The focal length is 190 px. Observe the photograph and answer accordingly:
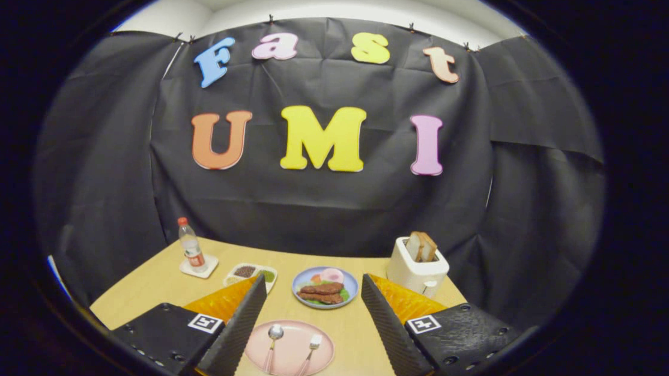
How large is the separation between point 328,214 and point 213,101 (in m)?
0.83

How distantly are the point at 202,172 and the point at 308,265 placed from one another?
0.68 metres

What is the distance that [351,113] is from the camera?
773mm

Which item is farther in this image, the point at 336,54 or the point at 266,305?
the point at 336,54

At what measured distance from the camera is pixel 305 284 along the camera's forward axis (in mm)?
534

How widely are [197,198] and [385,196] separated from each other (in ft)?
2.91

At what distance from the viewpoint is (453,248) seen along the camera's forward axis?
0.86 m

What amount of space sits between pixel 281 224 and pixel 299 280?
351mm

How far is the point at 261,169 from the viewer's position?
0.79m

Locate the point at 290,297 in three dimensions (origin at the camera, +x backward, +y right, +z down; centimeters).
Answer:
(-47.9, -12.6, 37.6)

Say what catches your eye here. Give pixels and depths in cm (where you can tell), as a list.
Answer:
- small silver metal spoon [272,344]
- small silver metal fork [308,357]
- light wooden table [352,374]
- white square coaster [200,267]: 47.7 cm
- red cap [182,221]: 43.6 cm

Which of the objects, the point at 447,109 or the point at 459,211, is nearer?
the point at 447,109

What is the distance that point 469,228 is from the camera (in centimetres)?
83.8

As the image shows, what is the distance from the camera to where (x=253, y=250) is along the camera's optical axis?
711 mm

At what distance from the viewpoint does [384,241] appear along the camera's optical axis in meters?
0.88

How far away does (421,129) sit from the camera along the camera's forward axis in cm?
77.7

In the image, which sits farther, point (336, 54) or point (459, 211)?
point (459, 211)

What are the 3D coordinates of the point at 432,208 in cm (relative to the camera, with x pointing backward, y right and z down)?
(-85.1, 47.9, 10.9)
